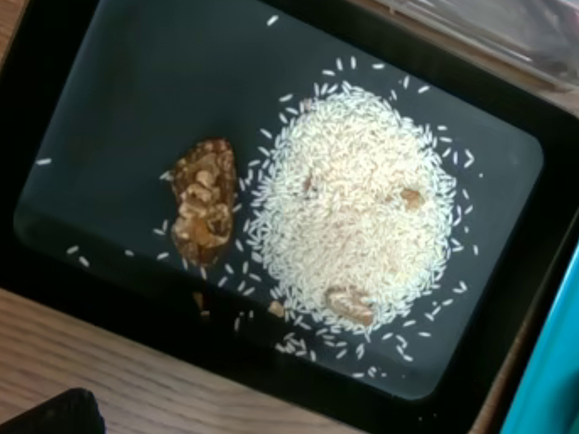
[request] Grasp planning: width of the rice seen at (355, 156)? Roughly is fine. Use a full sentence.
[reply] The true width of the rice seen at (355, 156) is 0.11 metres.
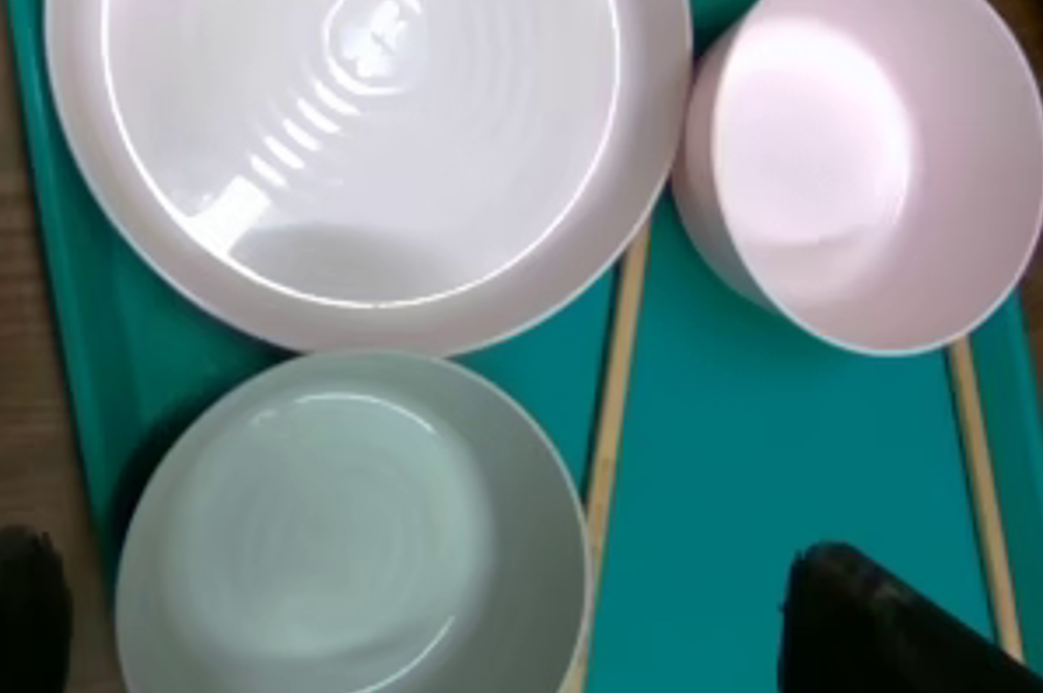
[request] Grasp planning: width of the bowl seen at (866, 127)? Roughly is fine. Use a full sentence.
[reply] The true width of the bowl seen at (866, 127) is 0.12 metres.
